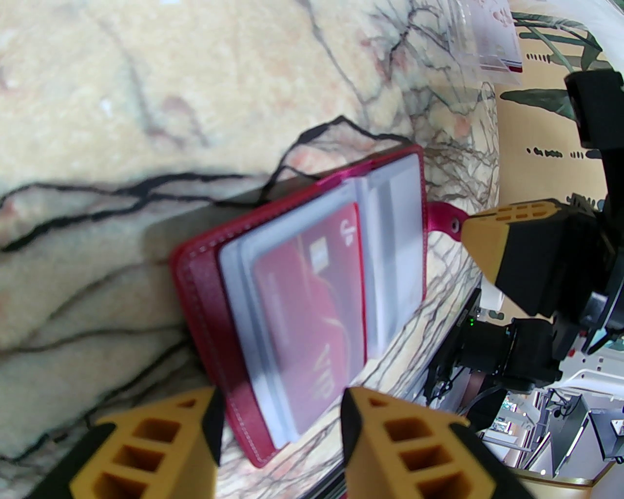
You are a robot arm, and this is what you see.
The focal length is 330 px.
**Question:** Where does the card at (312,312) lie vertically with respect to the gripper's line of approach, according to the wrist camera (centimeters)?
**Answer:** up 1.0

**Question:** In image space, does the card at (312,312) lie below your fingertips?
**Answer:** no

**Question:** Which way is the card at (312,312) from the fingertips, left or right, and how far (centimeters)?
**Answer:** right 1.6

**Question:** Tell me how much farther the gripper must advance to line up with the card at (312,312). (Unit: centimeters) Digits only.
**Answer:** 2.5

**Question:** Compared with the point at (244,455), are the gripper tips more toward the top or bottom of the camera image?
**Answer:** top

